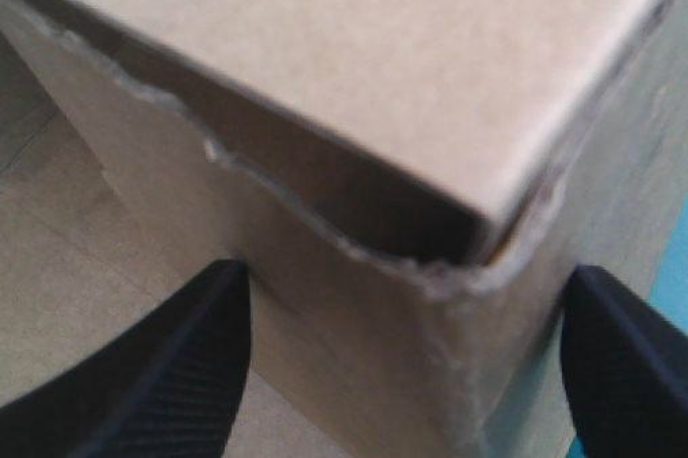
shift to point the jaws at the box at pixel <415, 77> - 0.1 cm right; 5.2 cm up
